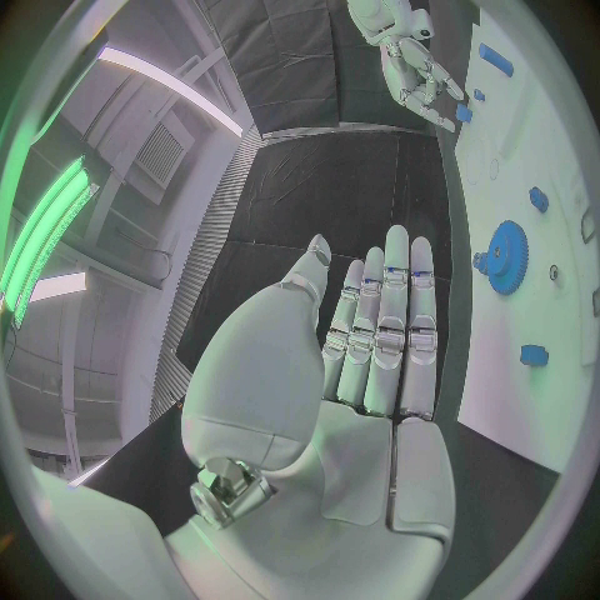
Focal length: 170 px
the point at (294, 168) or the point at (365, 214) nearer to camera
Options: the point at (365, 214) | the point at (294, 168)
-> the point at (365, 214)
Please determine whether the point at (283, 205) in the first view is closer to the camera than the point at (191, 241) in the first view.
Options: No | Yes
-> Yes
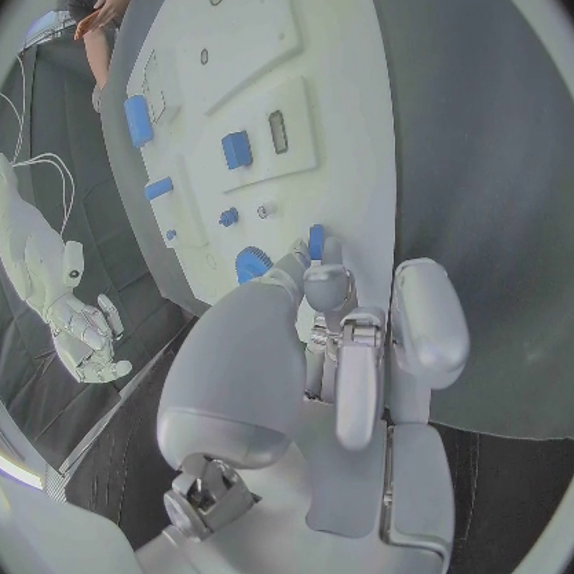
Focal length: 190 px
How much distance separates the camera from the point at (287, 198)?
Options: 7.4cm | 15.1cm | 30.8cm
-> 15.1cm
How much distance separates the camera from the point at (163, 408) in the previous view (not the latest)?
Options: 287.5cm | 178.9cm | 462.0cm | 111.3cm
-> 111.3cm
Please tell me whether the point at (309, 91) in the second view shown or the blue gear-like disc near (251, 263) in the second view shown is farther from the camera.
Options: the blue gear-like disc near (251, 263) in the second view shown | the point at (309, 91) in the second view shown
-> the blue gear-like disc near (251, 263) in the second view shown
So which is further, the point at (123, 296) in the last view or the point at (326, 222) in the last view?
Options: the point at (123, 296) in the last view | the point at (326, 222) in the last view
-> the point at (123, 296) in the last view
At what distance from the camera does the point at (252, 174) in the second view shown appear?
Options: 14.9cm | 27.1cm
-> 14.9cm
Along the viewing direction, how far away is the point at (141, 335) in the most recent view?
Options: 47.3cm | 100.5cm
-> 100.5cm
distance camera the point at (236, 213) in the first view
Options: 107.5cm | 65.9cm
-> 107.5cm
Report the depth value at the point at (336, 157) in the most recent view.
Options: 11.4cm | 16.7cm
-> 11.4cm
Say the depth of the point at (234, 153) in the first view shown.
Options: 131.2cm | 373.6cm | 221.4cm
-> 131.2cm
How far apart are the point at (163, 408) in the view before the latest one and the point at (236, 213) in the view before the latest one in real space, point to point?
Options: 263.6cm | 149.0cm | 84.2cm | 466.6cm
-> 149.0cm
